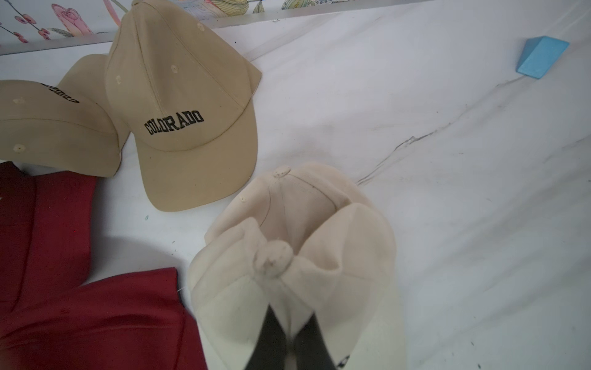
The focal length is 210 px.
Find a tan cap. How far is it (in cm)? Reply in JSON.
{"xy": [181, 84], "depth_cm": 23.5}
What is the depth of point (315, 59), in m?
0.312
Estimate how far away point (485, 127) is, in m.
0.259
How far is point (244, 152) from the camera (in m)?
0.274
